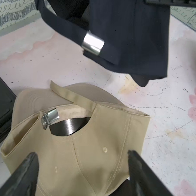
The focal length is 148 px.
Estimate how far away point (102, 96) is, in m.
0.297
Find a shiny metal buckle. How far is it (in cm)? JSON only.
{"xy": [93, 42], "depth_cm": 15.6}
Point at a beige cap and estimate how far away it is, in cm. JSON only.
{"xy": [114, 130], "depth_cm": 24.7}
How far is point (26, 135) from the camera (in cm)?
17.8
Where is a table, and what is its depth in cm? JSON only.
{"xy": [171, 142], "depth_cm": 31.7}
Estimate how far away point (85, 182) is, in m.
0.231
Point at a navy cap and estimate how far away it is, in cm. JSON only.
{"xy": [126, 5], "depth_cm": 17.7}
